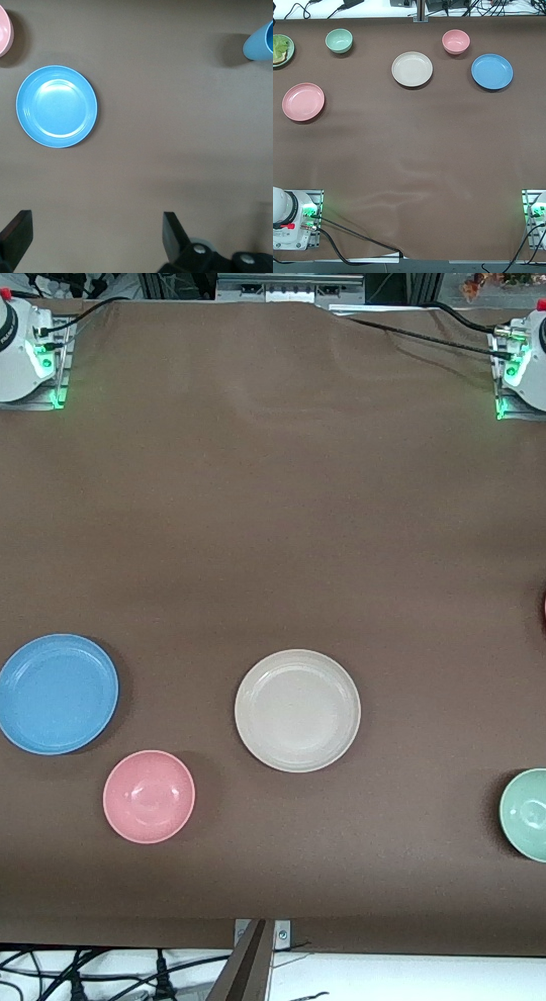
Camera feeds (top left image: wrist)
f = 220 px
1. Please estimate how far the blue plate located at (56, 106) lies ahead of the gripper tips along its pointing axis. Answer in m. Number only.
0.399
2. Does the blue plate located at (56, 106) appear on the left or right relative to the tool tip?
left
